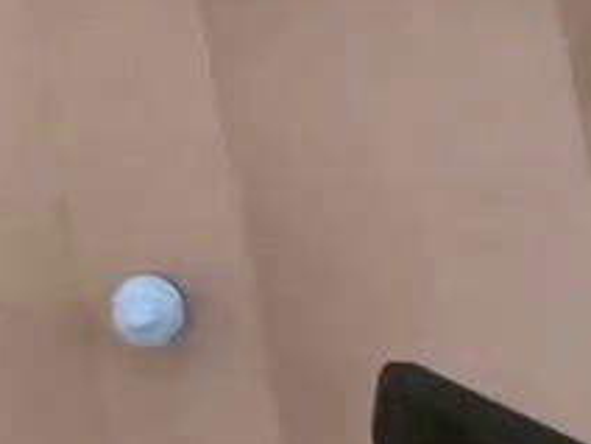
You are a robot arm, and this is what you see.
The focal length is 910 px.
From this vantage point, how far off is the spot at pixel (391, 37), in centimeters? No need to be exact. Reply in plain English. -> The spot at pixel (391, 37) lies at roughly 26 centimeters from the camera.
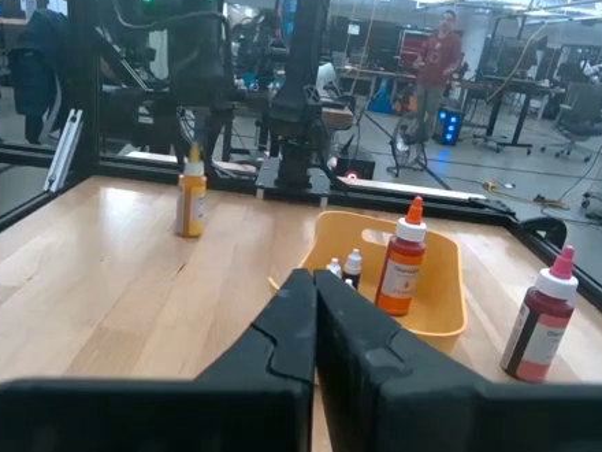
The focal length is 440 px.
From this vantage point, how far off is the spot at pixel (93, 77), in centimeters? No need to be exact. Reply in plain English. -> The spot at pixel (93, 77) lies at roughly 67 centimeters from the camera.
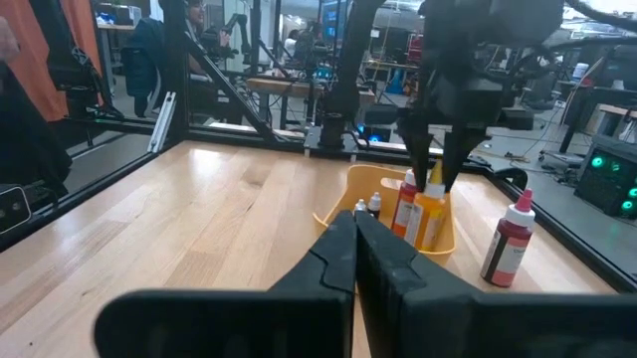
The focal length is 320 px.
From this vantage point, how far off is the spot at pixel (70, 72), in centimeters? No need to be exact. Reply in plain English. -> The spot at pixel (70, 72) lies at roughly 72 centimeters from the camera.
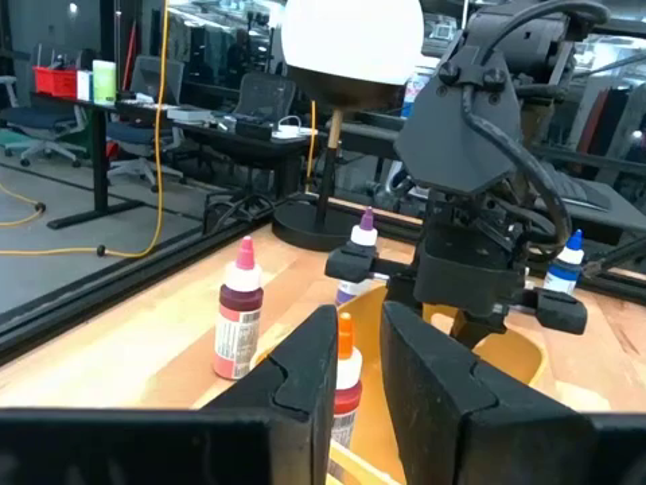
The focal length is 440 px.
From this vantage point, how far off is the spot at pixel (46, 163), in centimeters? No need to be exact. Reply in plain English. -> The spot at pixel (46, 163) lies at roughly 395 centimeters from the camera.
